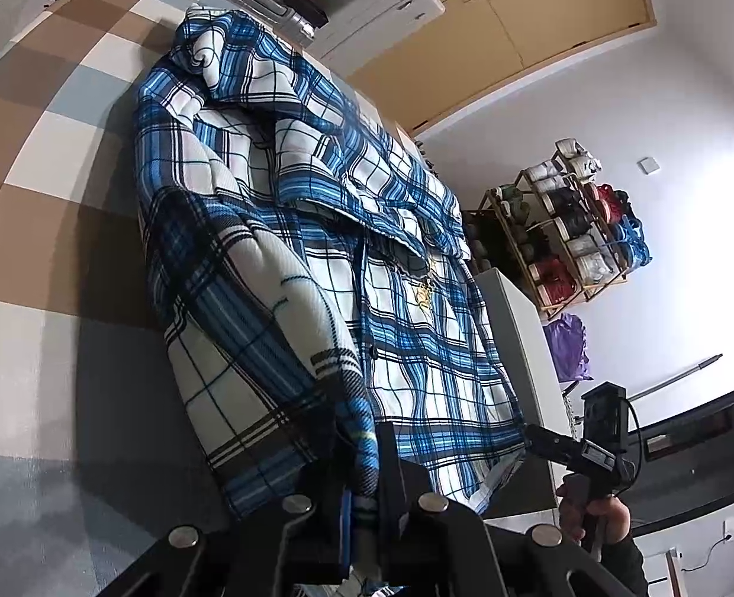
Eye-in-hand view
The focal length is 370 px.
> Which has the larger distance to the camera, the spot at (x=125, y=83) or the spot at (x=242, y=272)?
the spot at (x=125, y=83)
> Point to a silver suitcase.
no silver suitcase in view
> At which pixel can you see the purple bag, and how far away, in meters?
(x=570, y=347), 1.249 metres
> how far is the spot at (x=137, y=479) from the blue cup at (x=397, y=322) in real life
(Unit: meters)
not in frame
